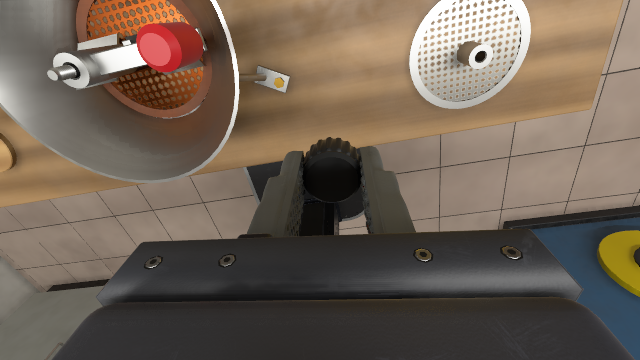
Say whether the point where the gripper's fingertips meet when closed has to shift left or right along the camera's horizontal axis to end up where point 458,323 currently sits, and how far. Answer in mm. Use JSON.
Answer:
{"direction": "right", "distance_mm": 19}

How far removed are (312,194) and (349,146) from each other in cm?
3.3

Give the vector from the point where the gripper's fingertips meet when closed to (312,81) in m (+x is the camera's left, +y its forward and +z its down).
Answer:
(0.016, 0.157, -0.104)

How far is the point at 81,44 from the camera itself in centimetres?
24.5

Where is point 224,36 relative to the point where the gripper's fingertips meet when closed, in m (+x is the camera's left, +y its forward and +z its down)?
(0.074, 0.030, -0.091)

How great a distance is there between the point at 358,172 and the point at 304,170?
0.093ft

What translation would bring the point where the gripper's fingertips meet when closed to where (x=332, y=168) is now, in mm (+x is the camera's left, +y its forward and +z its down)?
(1, -21, 4)

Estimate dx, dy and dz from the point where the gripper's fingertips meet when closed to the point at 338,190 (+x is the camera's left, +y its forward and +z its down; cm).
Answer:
(-0.3, -1.4, 1.5)

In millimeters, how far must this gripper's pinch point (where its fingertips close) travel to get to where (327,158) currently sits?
24

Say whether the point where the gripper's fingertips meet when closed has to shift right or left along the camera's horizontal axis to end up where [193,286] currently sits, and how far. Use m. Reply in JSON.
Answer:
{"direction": "left", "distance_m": 0.038}

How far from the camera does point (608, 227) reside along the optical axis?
50.77 inches

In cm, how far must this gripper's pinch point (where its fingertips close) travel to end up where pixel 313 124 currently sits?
19.4

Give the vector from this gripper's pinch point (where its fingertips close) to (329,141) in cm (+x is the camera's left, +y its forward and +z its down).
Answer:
(0.2, -1.3, -1.1)

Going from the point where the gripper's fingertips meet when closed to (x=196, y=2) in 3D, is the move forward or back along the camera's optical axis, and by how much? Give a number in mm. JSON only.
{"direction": "forward", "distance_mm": 41}

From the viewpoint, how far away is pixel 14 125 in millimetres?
368

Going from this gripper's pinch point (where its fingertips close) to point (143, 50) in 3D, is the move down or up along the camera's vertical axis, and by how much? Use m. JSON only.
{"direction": "up", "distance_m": 0.059}

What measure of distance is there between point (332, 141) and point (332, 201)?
3.3 cm

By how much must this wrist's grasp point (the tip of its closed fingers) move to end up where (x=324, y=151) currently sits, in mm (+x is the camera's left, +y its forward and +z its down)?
(5, -20, -5)

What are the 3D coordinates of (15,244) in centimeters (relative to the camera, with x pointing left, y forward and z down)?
(187.3, 170.3, 39.7)

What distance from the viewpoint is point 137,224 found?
5.136 feet
